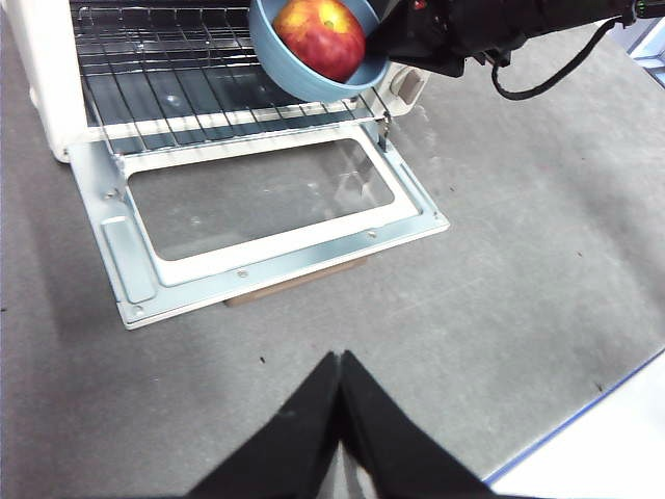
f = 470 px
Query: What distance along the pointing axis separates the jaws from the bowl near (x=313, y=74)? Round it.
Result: about 29 cm
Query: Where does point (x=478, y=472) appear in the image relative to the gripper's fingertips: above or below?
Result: below
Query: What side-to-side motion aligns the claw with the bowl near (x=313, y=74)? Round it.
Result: 2 cm left
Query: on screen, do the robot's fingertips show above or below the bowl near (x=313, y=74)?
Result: below
